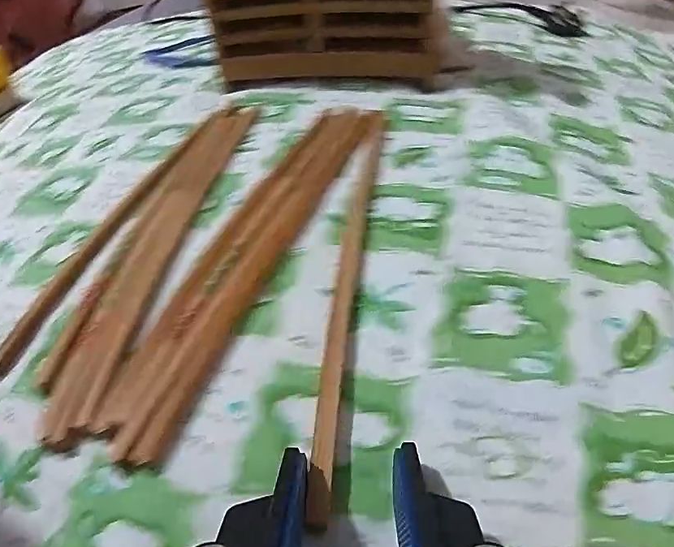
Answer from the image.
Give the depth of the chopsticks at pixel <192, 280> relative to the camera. About 7.0 in
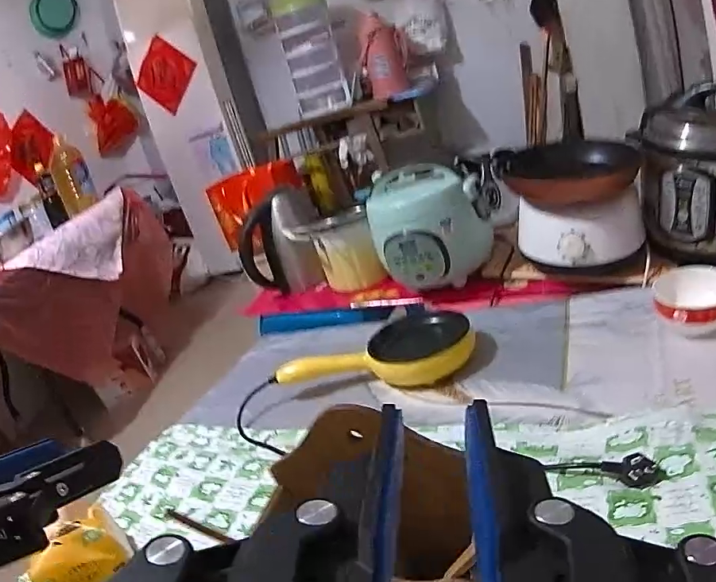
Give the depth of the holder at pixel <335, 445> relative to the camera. About 11.0 in
